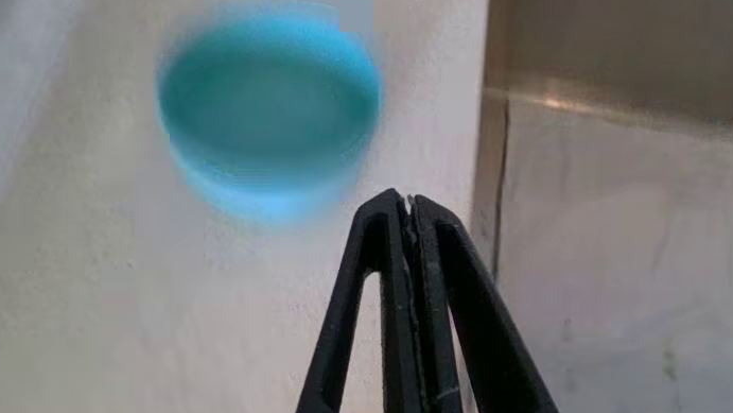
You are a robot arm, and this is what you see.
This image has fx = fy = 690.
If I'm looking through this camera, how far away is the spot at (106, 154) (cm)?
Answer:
38.5
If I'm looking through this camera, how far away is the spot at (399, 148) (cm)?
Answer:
41.2
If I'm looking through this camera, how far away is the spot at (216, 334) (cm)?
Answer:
33.9
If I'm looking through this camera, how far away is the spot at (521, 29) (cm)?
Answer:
50.6
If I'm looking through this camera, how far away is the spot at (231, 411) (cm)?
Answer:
32.1
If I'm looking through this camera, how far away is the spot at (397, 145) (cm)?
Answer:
41.2
